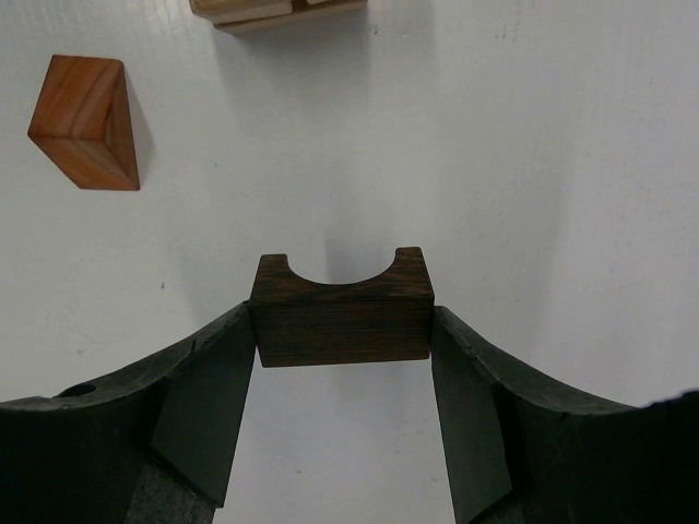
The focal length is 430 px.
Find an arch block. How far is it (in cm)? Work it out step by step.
Pixel: (342, 318)
Opposite edges: (250, 312), (433, 302)
Apparent size = sqrt((433 - 250)^2 + (312 - 302)^2) = 183 px
Physical size ≈ 5.8 cm
Depth = focal length * physical size / apparent size = 430 * 5.8 / 183 = 13.6 cm
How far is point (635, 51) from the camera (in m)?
0.201
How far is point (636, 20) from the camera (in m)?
0.195
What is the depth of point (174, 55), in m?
0.188
